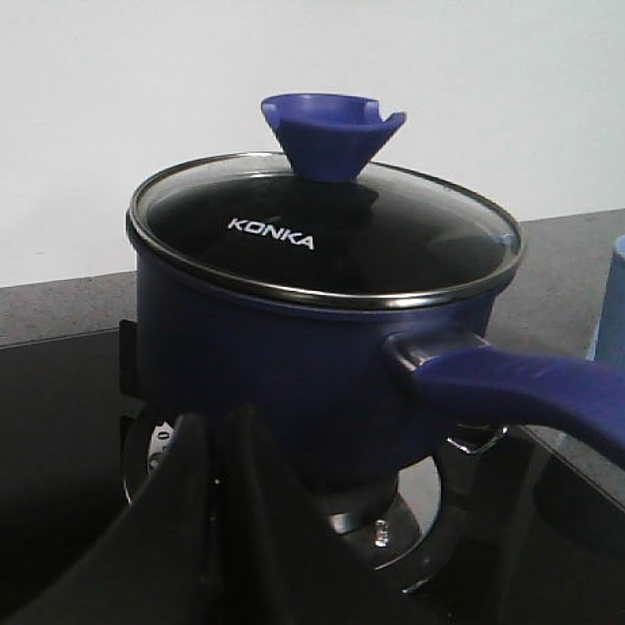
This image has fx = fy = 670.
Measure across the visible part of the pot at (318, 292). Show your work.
Physical span ≈ 13.6 cm
Edge pixels: (387, 120), (390, 471)
Apparent span = sqrt((390 - 387)^2 + (471 - 120)^2) = 351 px
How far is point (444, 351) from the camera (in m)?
0.225
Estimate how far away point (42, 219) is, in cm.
51.8
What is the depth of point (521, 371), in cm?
19.0
